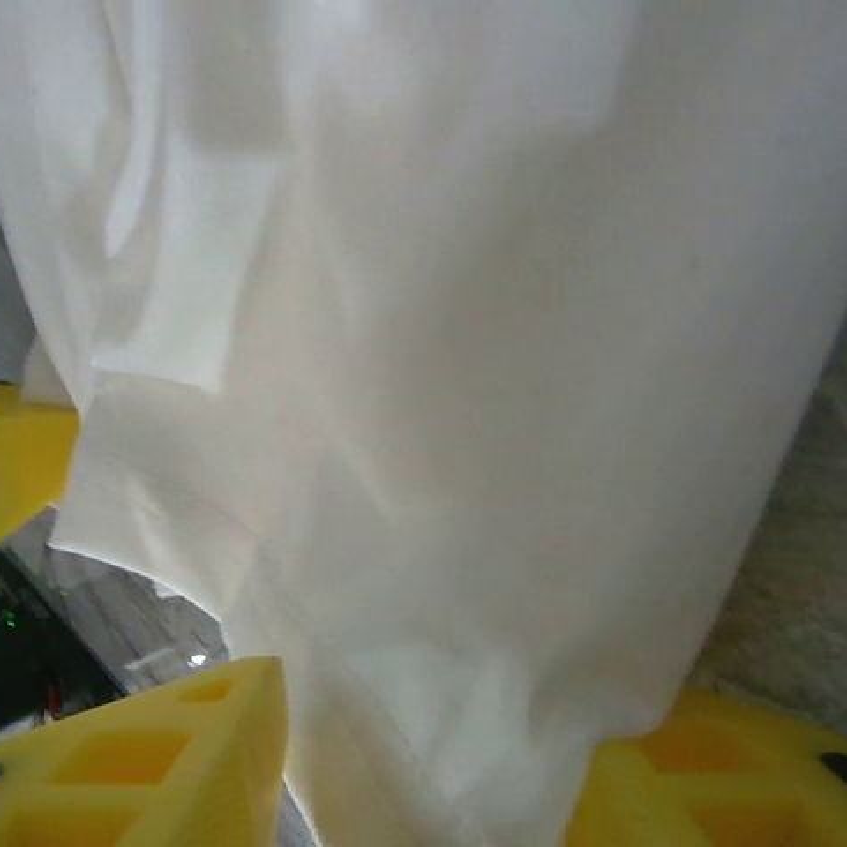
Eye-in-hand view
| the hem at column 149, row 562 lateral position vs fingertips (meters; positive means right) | -0.053 |
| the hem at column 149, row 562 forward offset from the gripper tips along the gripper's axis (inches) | 1.9 |
